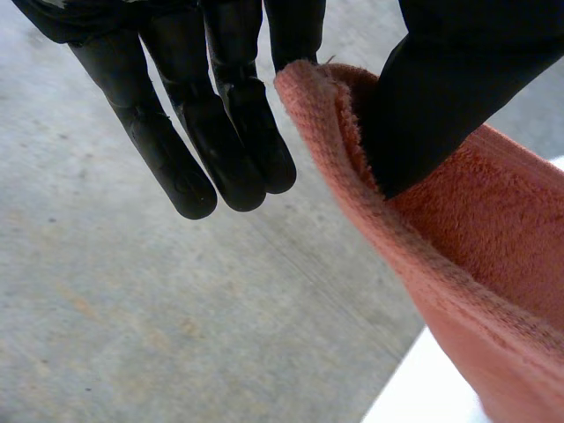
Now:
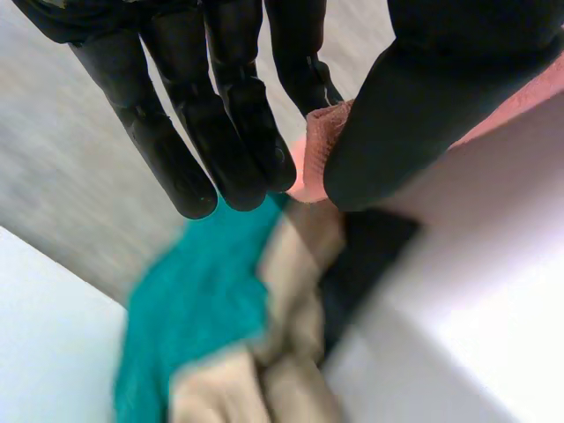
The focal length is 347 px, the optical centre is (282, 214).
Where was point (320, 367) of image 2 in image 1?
out of view
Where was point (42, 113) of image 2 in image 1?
[154, 407]
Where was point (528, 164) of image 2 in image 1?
out of view
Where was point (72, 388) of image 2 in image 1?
out of view
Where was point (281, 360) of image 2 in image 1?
out of view
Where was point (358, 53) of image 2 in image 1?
[397, 314]
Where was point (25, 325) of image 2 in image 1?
out of view
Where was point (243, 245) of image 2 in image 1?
out of view
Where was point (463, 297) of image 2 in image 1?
out of view
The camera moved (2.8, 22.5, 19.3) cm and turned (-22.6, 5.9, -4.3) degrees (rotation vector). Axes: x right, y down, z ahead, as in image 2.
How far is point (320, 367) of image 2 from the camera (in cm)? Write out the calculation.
Match in image 1: out of view, so can't triangulate
Estimated depth ≈ 28.1 cm
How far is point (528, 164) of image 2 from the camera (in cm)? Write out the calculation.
Match in image 1: out of view, so can't triangulate
Estimated depth ≈ 28.5 cm
